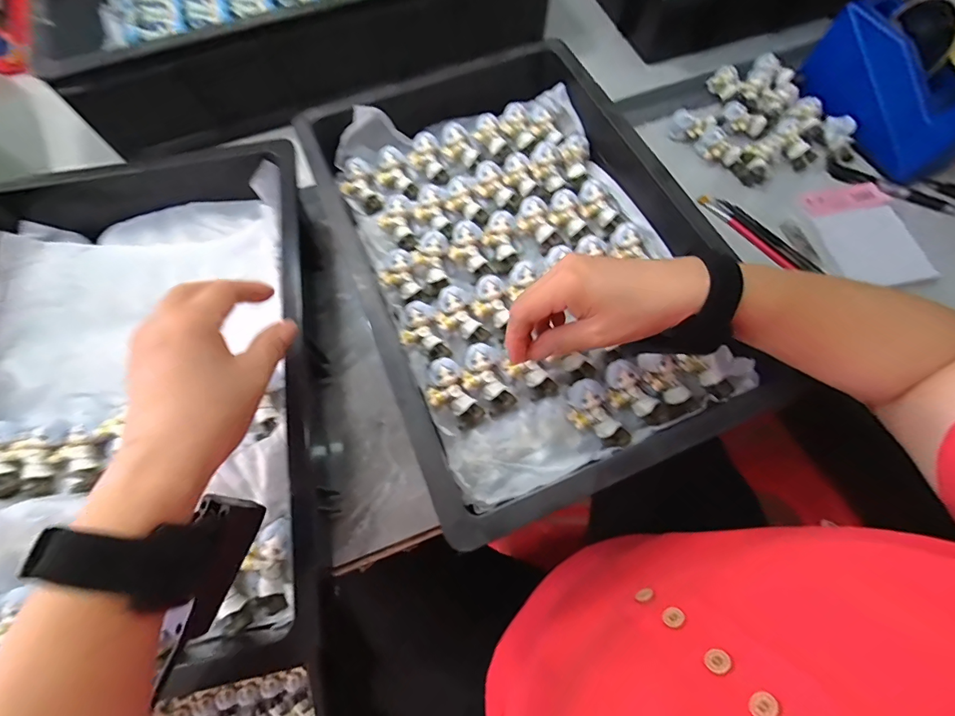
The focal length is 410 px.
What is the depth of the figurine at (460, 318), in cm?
38.7
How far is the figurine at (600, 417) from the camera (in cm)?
35.5
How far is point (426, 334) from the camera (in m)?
0.368
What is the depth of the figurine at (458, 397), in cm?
35.5
